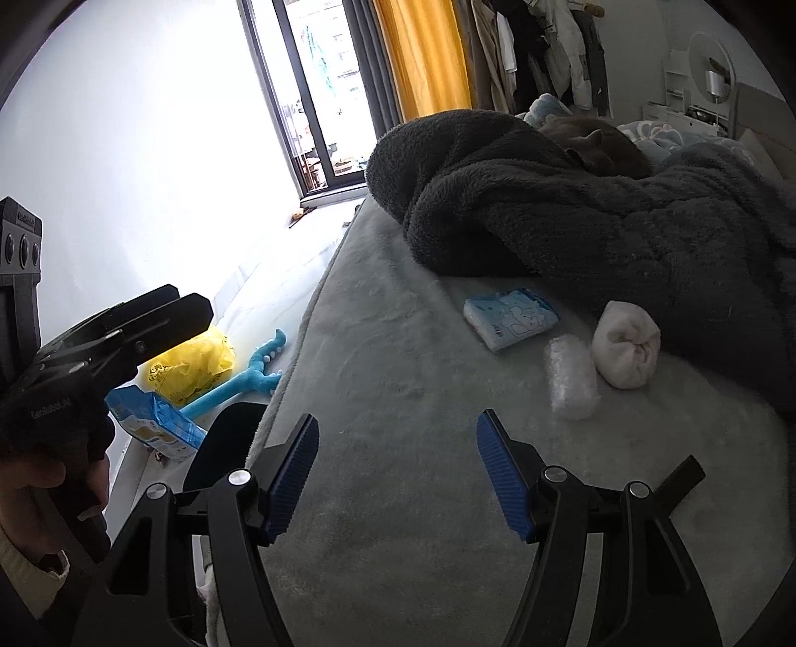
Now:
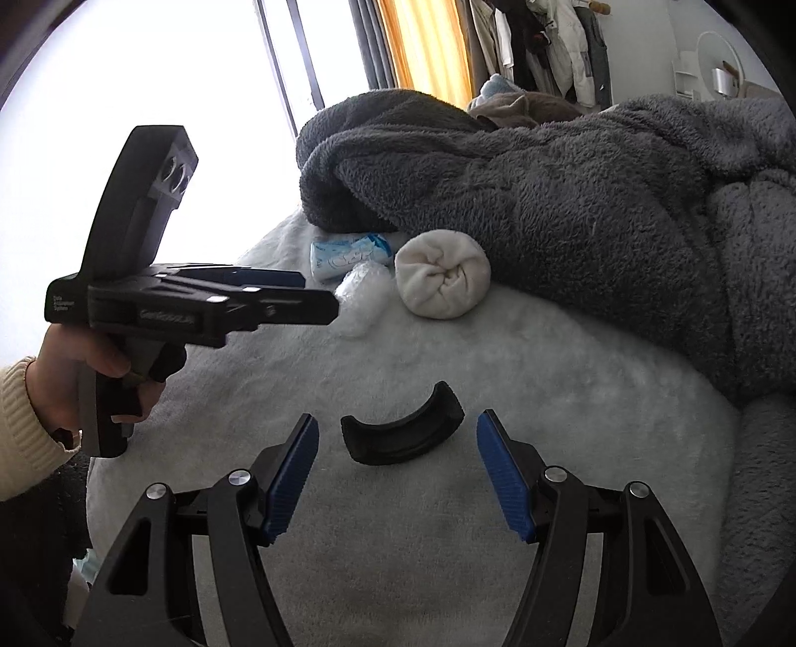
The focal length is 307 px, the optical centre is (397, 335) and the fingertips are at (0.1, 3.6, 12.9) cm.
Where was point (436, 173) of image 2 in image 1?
[600, 235]
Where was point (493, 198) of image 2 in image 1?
[656, 272]
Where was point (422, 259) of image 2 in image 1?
[621, 337]
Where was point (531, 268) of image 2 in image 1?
[685, 338]
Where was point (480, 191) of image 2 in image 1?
[643, 262]
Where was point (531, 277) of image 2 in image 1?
[682, 344]
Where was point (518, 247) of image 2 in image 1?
[676, 320]
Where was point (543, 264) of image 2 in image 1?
[691, 334]
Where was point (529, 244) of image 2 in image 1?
[686, 319]
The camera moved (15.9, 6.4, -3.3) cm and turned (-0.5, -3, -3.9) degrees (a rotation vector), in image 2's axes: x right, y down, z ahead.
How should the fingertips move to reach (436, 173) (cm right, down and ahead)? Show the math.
Match in image 1: (600, 235)
Lens distortion: too large to triangulate
Estimated depth ≈ 23.6 cm
Right of the camera ≈ 3.4 cm
Down from the camera ≈ -14.0 cm
Offset = (right, down, depth) − fingertips = (3.4, -14.0, 23.6) − (0.1, 3.6, 12.9) = (3.3, -17.6, 10.7) cm
Is that point where the fingertips would close? no
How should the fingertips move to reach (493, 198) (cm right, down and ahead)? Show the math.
Match in image 1: (656, 272)
Lens distortion: too large to triangulate
Estimated depth ≈ 20.7 cm
Right of the camera ≈ 7.2 cm
Down from the camera ≈ -10.4 cm
Offset = (right, down, depth) − fingertips = (7.2, -10.4, 20.7) − (0.1, 3.6, 12.9) = (7.1, -14.0, 7.8) cm
Is that point where the fingertips would close? no
